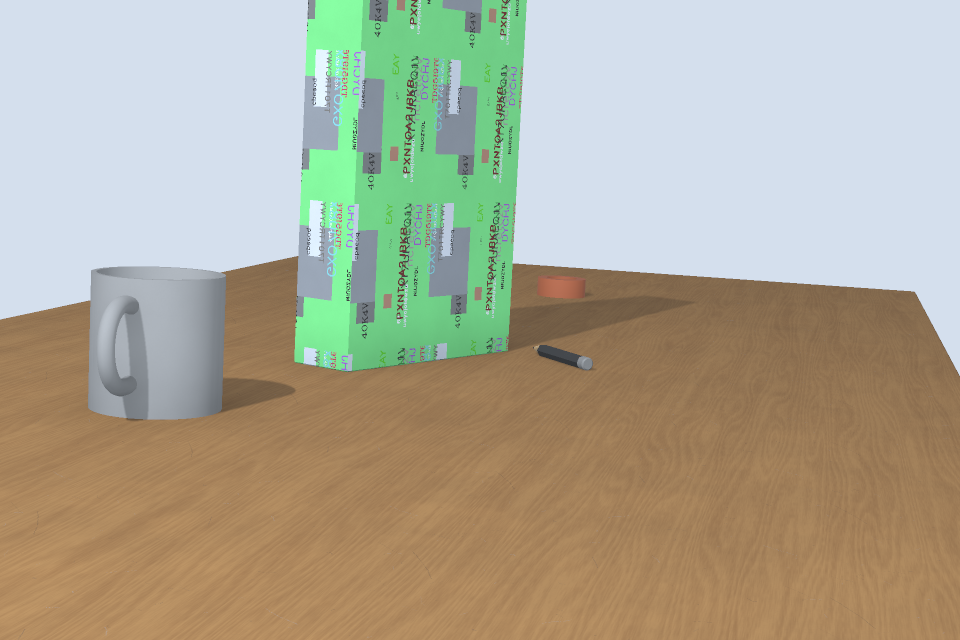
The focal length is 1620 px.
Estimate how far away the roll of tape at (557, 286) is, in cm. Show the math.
Actual span ≈ 5.0 cm
Endpoints: (537, 286), (584, 286)
Span in pixels = 584 − 537 = 47 px
Depth = focal length × actual span ÷ span in pixels = 1620 × 5.0 ÷ 47 = 172.3 cm
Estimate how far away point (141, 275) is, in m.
0.99
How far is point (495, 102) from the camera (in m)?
1.24
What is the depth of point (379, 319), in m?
1.16
